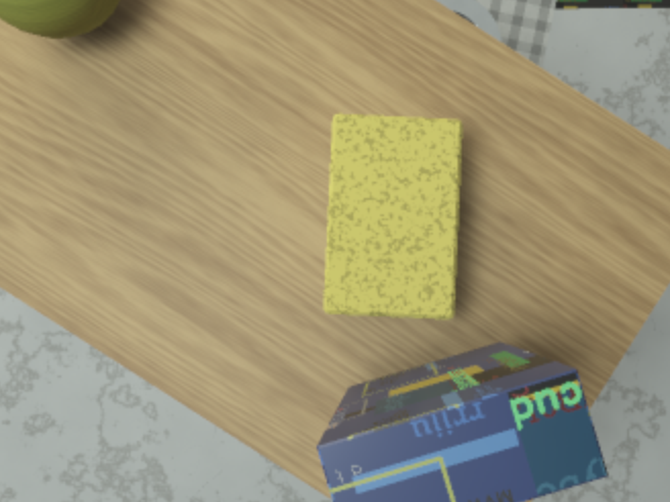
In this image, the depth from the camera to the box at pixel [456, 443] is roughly 0.212 m.
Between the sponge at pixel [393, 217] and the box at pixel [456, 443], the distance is 0.157 m.
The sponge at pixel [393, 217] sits 0.345 m from the camera.
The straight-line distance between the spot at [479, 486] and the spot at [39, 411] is 0.616 m.
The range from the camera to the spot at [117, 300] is 0.392 m.
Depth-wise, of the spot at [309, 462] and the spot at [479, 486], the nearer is the spot at [479, 486].
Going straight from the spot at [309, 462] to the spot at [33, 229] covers 0.211 m.
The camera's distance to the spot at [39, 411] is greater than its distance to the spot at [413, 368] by 0.338 m.
